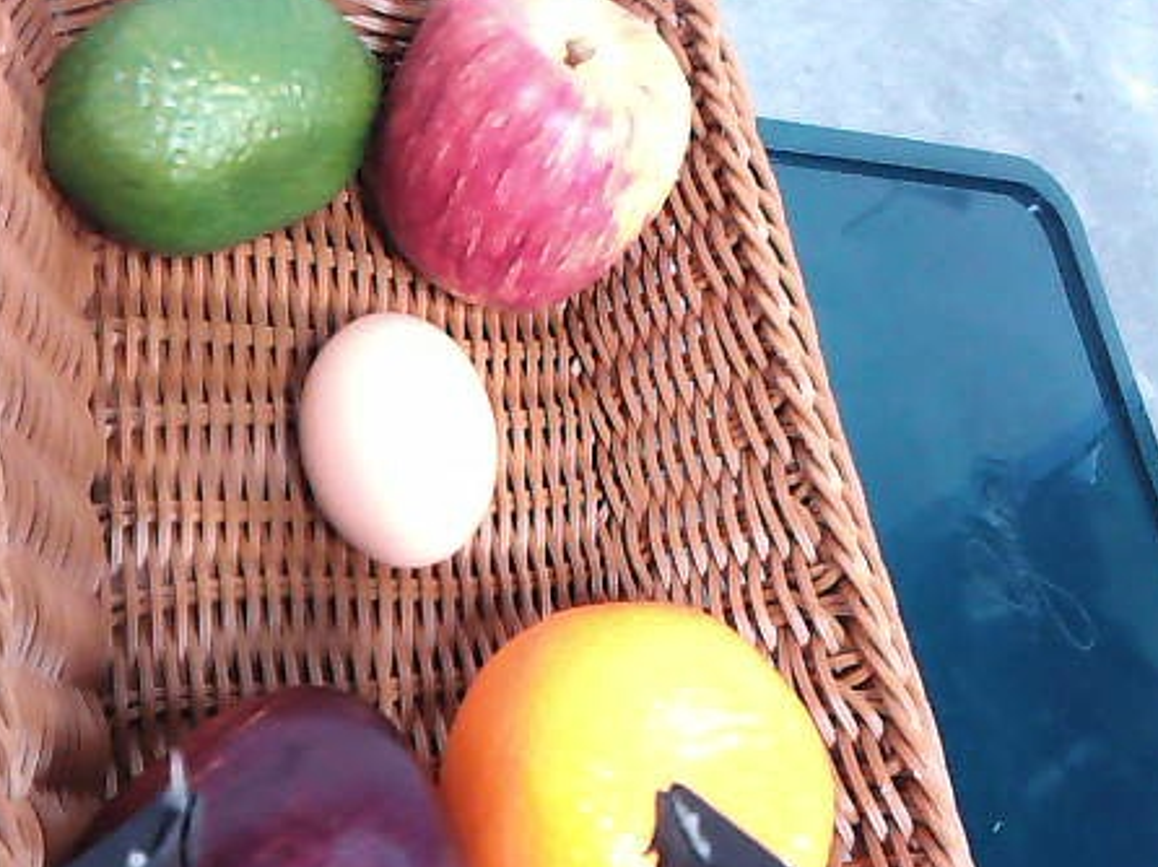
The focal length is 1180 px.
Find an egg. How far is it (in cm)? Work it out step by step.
Position in the image: (395, 434)
Opposite edges: (398, 315), (398, 567)
Size in pixels = 567 - 315 = 252 px
Real size ~ 5.8 cm
Distance from the camera = focal length * real size / size in pixels = 1180 * 5.8 / 252 = 27.2 cm
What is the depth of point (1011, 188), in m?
0.436
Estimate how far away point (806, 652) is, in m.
0.270
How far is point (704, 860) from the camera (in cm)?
10.8
